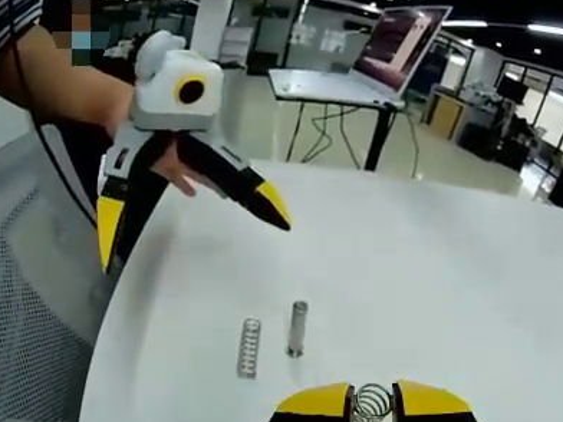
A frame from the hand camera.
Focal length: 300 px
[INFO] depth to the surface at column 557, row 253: 43.1 cm.
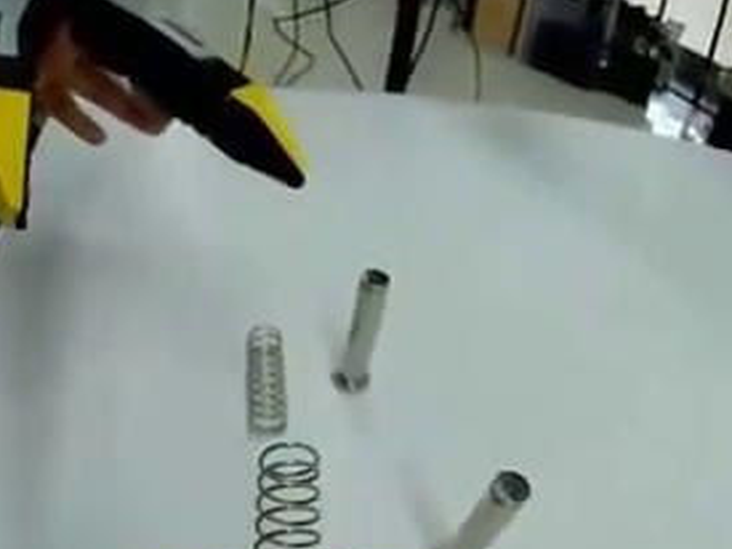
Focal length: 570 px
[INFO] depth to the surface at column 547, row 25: 479.6 cm.
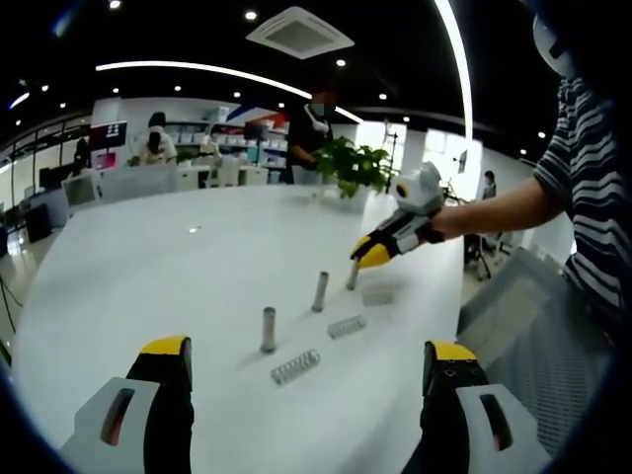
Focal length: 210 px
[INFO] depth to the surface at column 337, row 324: 25.8 cm.
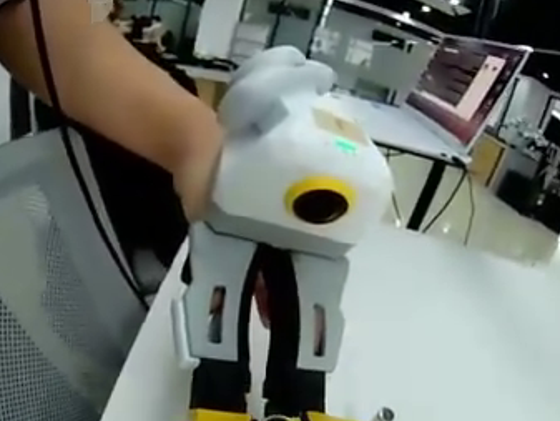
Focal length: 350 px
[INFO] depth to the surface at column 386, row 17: 511.5 cm.
